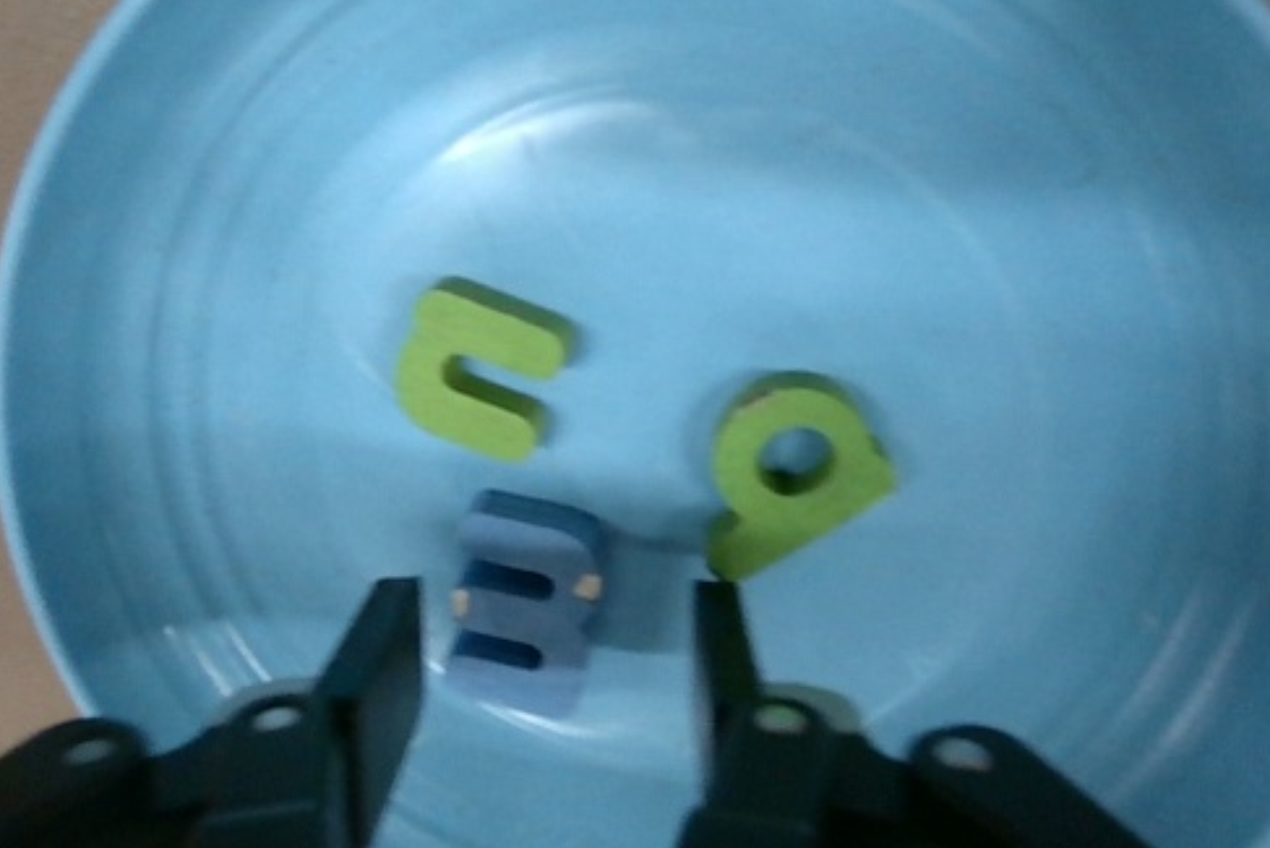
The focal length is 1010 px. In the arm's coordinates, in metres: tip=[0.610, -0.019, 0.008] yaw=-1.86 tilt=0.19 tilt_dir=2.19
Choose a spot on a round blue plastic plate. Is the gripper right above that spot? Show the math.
Round blue plastic plate: pixel (760, 63)
Where the gripper would land: (555, 664)
Offset right in the picture ~ 0.033 m
Offset up in the picture ~ 0.096 m
Picture right, in the arm's axes = (cos(yaw), sin(yaw)) = (cos(-1.86), sin(-1.86)) = (-0.285, -0.958)
Picture up, in the arm's axes = (-sin(yaw), cos(yaw)) = (0.958, -0.285)
Move = offset right * picture right + offset up * picture up = 0.033 * (-0.285, -0.958) + 0.096 * (0.958, -0.285) = (0.083, -0.059) m
New position = tip + move = (0.610, -0.019) + (0.083, -0.059) = (0.693, -0.078) m
Distance to move = sqrt(0.083**2 + (-0.059)**2) = 0.102 m
Lined up (within 0.02 m)? 0.102 >= 0.02, so no
